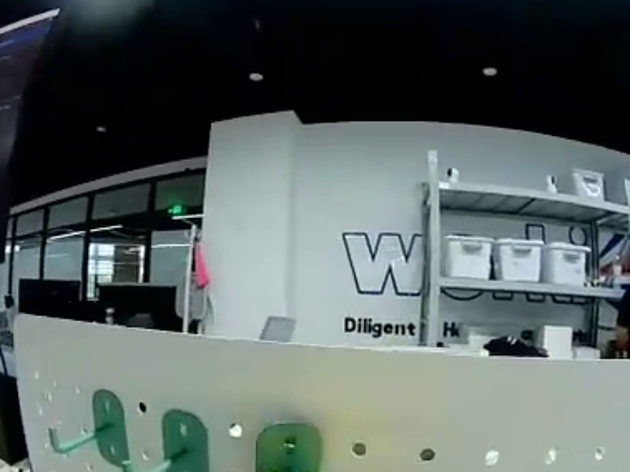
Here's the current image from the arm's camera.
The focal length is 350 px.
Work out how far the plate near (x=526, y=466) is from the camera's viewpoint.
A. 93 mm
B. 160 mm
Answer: A
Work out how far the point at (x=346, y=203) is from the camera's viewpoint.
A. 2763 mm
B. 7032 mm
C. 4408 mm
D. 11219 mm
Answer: A
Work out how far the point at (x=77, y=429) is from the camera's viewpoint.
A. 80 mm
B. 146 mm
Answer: B
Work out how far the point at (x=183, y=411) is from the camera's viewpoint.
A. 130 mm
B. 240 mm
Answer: A
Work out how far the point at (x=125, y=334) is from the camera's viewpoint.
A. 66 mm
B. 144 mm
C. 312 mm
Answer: B
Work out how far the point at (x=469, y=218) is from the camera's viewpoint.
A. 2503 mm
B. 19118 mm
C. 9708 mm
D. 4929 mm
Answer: A
